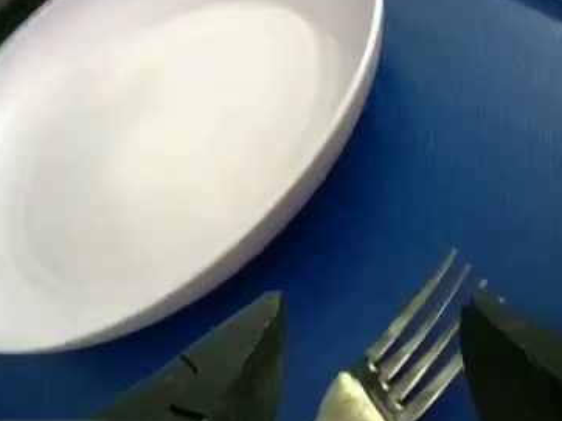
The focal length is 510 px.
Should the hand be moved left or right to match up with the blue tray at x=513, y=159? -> right
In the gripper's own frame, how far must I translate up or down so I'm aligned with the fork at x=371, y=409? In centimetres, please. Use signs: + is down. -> 4.6
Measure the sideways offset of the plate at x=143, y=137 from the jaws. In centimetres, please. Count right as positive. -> -10.6
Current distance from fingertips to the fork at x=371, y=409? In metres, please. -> 0.053
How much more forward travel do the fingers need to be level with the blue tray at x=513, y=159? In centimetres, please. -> 7.4
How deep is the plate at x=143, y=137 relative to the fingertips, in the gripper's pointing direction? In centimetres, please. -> 15.4
